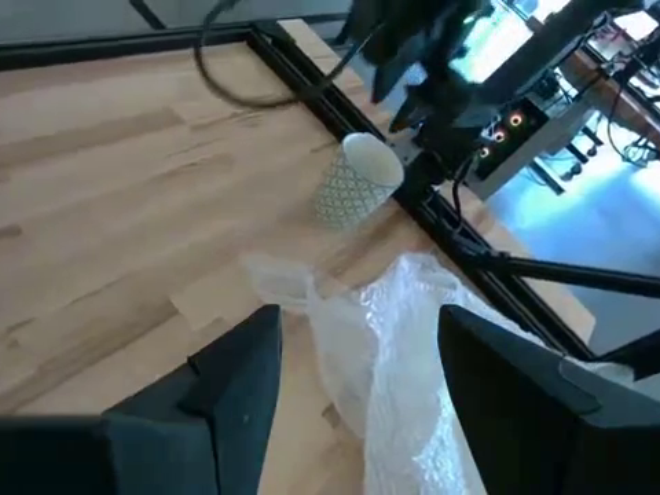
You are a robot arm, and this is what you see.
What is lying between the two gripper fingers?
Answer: It is a crumpled piece of clear plastic wrap.
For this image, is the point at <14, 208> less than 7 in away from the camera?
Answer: No
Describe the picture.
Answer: A robot gripper reaches over a wooden tabletop holding a patterned paper cup and some clear plastic, with black frame bars, cables and another dark mechanical device behind.
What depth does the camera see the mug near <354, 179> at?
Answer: Roughly 20.3 in from the viewpoint.
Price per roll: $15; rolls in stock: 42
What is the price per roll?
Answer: The price per roll is $15.
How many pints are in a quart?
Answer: There are 2 pints in a quart.
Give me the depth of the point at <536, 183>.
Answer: 106.8 in.
